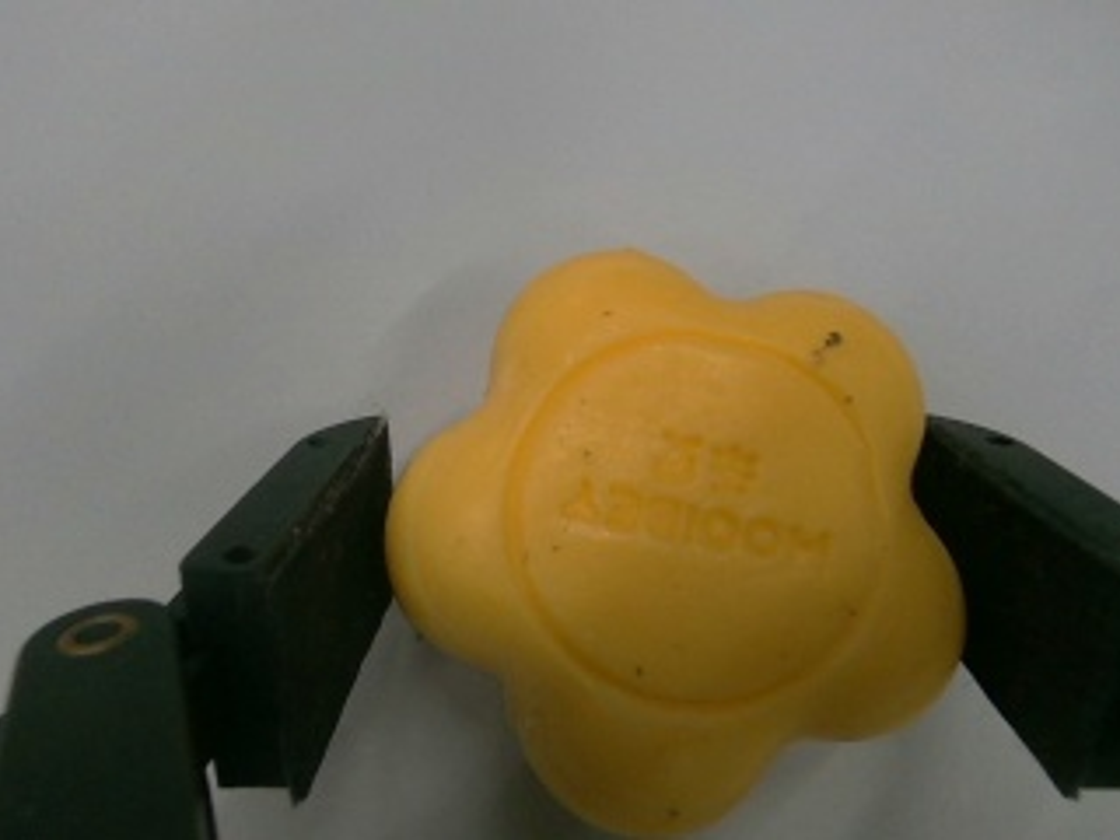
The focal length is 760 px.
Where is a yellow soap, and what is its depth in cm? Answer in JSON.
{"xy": [666, 551], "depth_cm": 6.5}
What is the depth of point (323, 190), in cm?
12.2
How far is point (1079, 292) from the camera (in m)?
0.121
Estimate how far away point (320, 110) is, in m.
0.125
